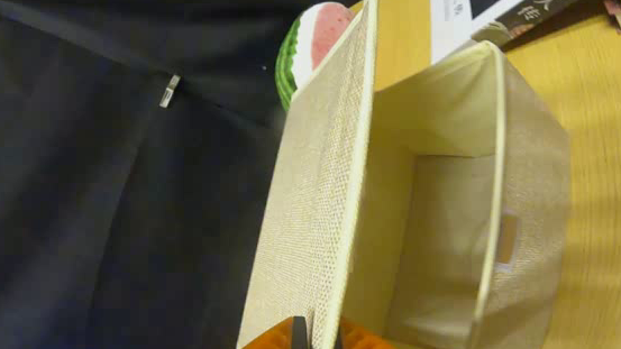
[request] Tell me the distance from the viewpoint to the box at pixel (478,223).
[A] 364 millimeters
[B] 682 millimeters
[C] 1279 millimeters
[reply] [A] 364 millimeters
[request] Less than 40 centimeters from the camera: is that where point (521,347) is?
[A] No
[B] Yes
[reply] [B] Yes
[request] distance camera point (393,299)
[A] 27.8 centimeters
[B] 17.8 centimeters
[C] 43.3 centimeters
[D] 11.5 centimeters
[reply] [C] 43.3 centimeters
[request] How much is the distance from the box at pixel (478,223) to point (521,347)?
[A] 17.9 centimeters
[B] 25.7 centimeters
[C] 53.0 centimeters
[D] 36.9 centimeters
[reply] [A] 17.9 centimeters
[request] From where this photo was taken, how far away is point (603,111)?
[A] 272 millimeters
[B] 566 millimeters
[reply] [A] 272 millimeters
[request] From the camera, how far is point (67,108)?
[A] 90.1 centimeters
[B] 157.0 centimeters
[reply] [A] 90.1 centimeters
